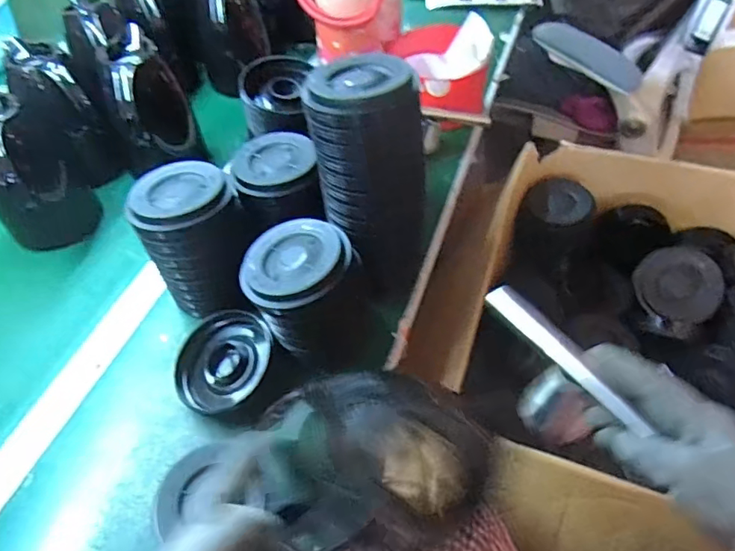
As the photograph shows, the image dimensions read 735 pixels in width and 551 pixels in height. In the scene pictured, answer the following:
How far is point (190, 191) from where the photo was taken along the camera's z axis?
62.8cm

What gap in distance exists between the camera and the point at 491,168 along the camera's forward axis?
5.000 ft

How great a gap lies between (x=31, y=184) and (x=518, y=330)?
26.29 inches

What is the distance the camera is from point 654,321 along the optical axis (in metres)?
0.873

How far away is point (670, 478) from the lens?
0.344m

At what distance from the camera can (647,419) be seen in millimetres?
385

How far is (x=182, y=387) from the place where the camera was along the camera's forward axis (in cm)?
63.0

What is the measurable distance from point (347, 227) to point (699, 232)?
0.735m

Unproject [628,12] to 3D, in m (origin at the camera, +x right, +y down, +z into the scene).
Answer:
(0.611, -0.617, 1.250)

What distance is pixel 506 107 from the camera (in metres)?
1.440

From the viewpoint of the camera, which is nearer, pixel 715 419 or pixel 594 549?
pixel 715 419

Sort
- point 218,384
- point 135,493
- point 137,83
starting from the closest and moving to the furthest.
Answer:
1. point 135,493
2. point 218,384
3. point 137,83

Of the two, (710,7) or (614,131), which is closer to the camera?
(710,7)

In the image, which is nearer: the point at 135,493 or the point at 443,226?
the point at 135,493

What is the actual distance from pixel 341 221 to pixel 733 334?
64.8 centimetres

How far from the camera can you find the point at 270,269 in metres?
0.578

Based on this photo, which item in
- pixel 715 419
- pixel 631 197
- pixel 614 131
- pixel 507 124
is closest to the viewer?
pixel 715 419

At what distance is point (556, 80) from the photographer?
1340 millimetres

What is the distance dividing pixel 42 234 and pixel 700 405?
0.792 meters

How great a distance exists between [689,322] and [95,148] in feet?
3.166

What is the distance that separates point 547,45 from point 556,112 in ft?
0.789

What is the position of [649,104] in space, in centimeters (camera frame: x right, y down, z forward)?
(62.5, -38.1, 118.3)

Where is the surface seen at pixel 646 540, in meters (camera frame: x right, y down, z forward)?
(0.299, 0.283, 0.571)
